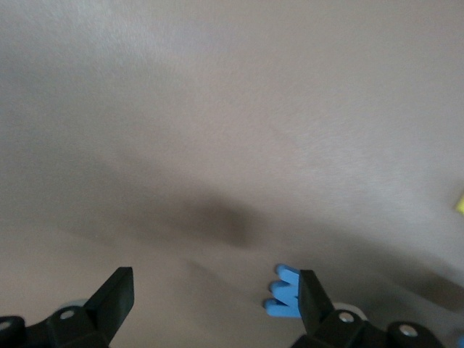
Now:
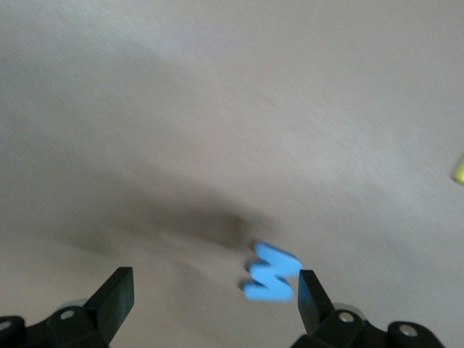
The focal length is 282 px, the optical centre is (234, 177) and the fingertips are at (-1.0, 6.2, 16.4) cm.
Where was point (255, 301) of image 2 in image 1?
[276, 317]
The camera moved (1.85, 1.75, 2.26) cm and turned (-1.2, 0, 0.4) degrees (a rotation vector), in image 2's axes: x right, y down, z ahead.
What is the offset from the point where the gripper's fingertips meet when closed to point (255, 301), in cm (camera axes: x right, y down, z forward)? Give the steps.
Same point in image 1: (276, 317)
Lens distortion: small
Corrected for the turn = (276, 317) rotated by (1.2, 0, -0.4) degrees = (277, 309)
Disparity in x = 277 - 255 = 22 px
Pixels from centre = 277 - 234 = 43 px
Depth = (focal length × move right - pixels from centre × move ahead) / disparity = (282 × 1.85 - 43 × 2.26) / 22 = (521.7 - 97.18) / 22 = 424.52 / 22 = 19.3 cm
Right of the camera = (x - centre x) × depth / focal length = (255 - 234) × 19.3 / 282 = 1.4 cm
Down from the camera = (y - centre y) × depth / focal length = (301 - 177) × 19.3 / 282 = 8.5 cm
Offset = (right, down, depth) - fingertips = (1.4, 8.5, 19.3) - (-1.0, 6.2, 16.4) = (2.4, 2.3, 2.9) cm
Would the fingertips close on that exact spot? no
